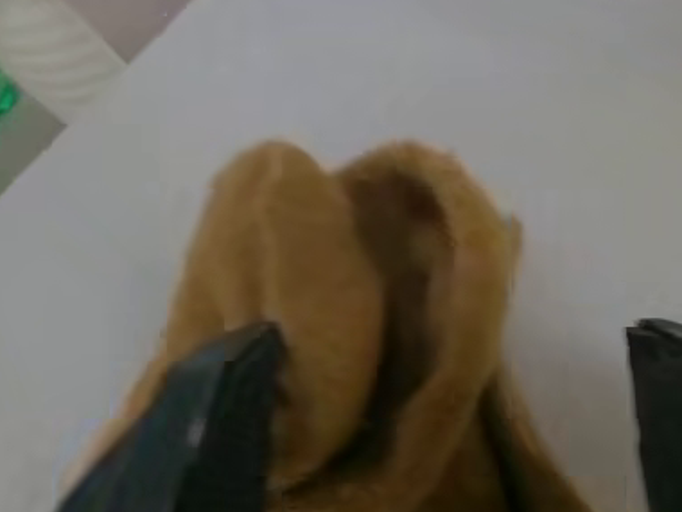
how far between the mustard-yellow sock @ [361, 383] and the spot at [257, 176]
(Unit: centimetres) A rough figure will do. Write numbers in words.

four centimetres

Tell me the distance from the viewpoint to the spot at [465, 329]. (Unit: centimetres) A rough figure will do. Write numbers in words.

nine centimetres

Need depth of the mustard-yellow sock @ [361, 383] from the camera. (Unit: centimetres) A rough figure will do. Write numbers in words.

ten centimetres

